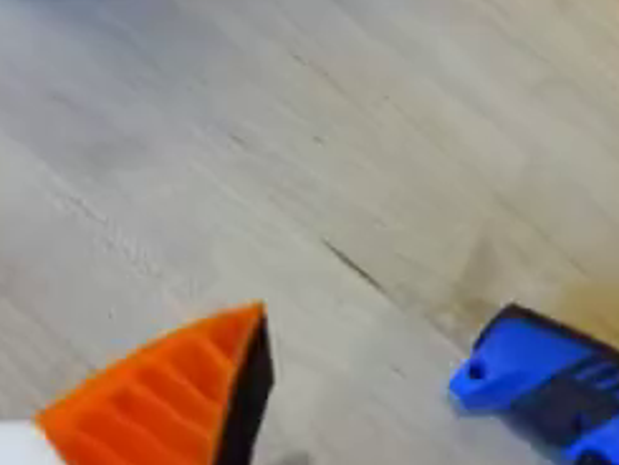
Find the distance between pixel (x=140, y=41) and the camera. -> 404 mm
Find the distance between pixel (x=89, y=367) and the camera. -> 346 mm
Find the distance between pixel (x=112, y=97) and the camera. -> 393 mm
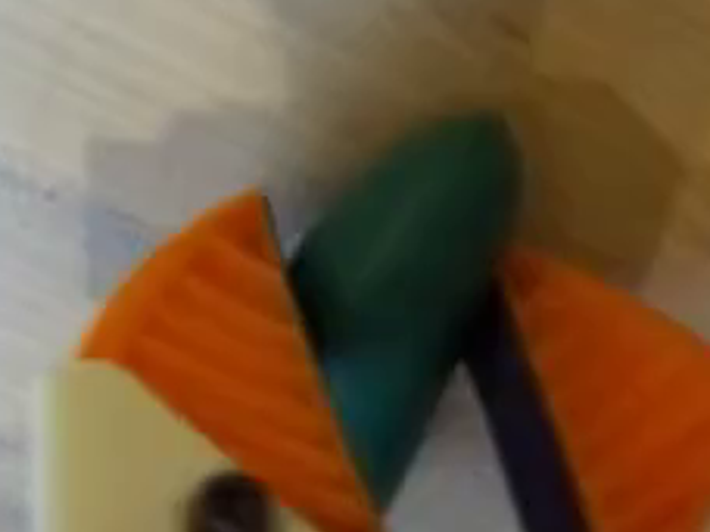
Find the distance between pixel (x=141, y=150) and the camera. -> 188 mm
Find the distance between pixel (x=29, y=197) and the camera. -> 192 mm
Find the distance between pixel (x=203, y=14) and the camera. -> 178 mm
